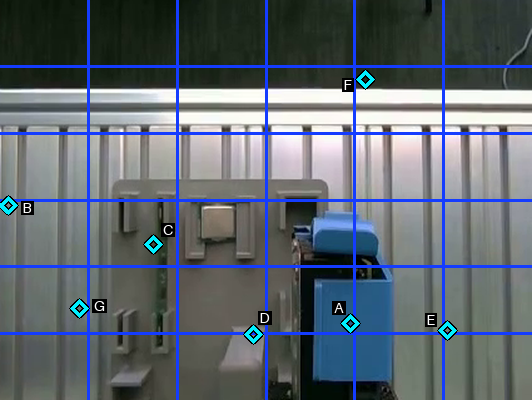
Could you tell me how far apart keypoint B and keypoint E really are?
Best guess: 443 mm.
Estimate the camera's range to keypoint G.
488 mm, roughly.
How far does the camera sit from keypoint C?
Estimated at 478 mm.
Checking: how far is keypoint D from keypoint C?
Looks like 127 mm.
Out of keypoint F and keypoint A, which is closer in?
Keypoint A is closer to the camera.
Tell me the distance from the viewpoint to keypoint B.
It's about 492 mm away.
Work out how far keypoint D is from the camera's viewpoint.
458 mm.
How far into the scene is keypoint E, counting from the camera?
Maybe 477 mm.
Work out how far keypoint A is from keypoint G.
Close to 428 mm.
